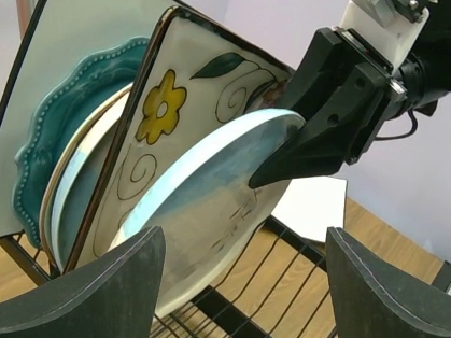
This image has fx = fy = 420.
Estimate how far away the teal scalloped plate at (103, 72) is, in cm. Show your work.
True size: about 12.9 cm
Edges: (17, 214), (110, 49)
Apparent size = sqrt((110 - 17)^2 + (214 - 49)^2) = 189 px
Depth = focal length * true size / apparent size = 420 * 12.9 / 189 = 28.7 cm
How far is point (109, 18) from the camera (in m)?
0.286
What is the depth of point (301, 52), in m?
0.930
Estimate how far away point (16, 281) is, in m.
0.562
